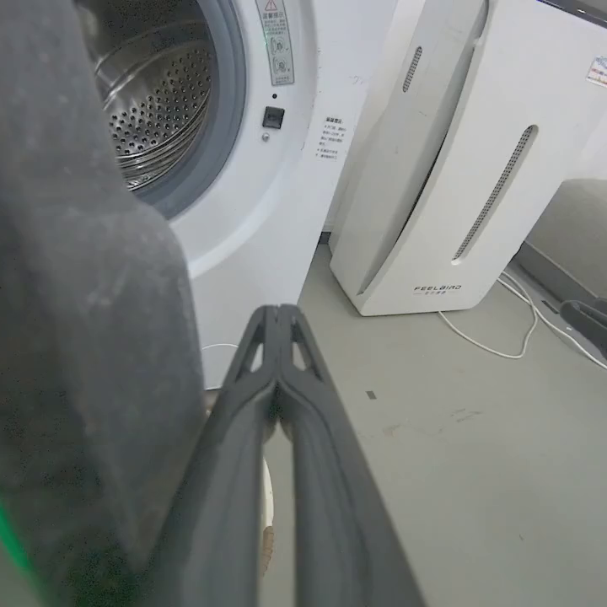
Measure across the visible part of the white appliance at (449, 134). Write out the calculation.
Actual span ~ 40.9 cm
Endpoints: (386, 105), (557, 186)
Apparent span = sqrt((557 - 386)**2 + (186 - 105)**2) = 189 px
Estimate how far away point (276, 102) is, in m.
0.447
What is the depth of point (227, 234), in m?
0.533
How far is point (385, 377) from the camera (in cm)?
88.0
